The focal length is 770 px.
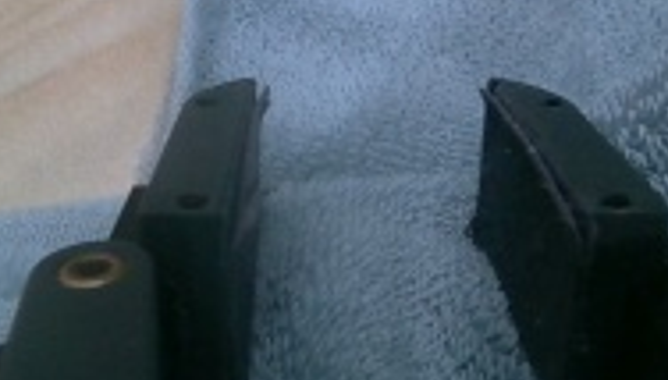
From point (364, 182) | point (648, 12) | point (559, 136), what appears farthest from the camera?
point (648, 12)

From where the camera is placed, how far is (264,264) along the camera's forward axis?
3.79 inches

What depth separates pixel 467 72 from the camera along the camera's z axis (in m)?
0.123

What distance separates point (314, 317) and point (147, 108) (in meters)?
0.051

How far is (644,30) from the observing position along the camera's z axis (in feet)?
0.447

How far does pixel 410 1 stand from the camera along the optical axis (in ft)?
0.419

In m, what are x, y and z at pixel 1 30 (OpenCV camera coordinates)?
(-0.056, -0.027, 0.125)

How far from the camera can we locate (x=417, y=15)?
0.413ft

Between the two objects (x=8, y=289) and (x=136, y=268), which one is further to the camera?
(x=8, y=289)

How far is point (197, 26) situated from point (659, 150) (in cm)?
6.9

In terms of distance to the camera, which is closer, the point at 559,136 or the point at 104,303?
the point at 104,303

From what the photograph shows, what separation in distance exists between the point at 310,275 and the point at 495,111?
0.030m

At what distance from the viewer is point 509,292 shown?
94 millimetres

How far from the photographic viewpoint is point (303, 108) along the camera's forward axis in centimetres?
11.1

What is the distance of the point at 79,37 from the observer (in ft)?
0.419

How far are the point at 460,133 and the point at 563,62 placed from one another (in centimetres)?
2.6

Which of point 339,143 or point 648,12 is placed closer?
point 339,143

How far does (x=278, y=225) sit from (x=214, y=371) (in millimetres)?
26

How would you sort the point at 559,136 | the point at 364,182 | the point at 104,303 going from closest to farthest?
the point at 104,303
the point at 559,136
the point at 364,182

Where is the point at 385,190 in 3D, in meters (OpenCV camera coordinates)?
(0.007, 0.000, 0.108)

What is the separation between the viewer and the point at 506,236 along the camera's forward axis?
94 millimetres

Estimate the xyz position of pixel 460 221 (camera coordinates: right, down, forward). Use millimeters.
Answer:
(17, 4, 104)
